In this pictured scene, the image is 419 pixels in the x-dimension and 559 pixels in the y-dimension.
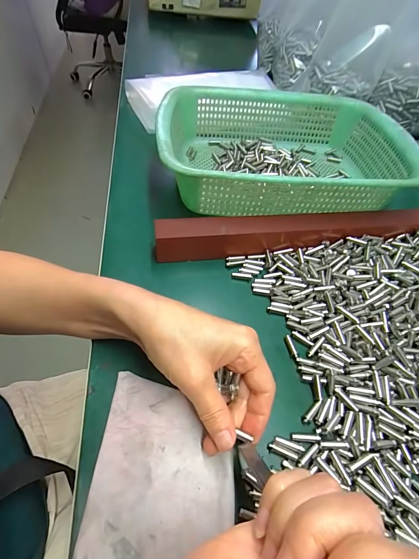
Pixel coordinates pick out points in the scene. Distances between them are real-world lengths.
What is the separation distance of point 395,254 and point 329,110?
0.801ft

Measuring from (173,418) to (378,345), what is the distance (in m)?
0.182

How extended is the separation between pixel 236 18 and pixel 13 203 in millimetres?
1570

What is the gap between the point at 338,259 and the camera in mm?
311

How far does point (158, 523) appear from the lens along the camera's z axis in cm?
18.5

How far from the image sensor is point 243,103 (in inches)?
16.45

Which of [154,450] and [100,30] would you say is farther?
[100,30]

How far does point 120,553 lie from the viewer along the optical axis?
0.177 m

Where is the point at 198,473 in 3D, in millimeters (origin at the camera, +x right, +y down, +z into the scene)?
(-7, 131, 204)

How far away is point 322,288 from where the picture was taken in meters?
0.295

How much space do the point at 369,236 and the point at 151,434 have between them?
0.292 meters

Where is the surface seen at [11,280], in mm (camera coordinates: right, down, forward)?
(-161, 1, 242)

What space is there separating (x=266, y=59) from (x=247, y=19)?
0.354 metres

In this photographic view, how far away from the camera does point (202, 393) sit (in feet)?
0.621

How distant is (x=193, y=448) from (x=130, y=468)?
0.142 ft

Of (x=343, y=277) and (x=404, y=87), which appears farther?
(x=404, y=87)

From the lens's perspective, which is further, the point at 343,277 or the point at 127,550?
the point at 343,277

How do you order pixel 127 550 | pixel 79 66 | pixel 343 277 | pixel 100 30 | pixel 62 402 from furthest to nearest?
pixel 79 66
pixel 100 30
pixel 62 402
pixel 343 277
pixel 127 550

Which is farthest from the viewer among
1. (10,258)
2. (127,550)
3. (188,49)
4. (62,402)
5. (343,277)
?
(188,49)

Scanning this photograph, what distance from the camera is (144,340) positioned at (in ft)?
0.647

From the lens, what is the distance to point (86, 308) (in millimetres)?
221

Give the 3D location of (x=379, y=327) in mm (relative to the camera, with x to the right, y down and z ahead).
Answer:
(157, 44, 271)

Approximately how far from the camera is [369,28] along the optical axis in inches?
16.23
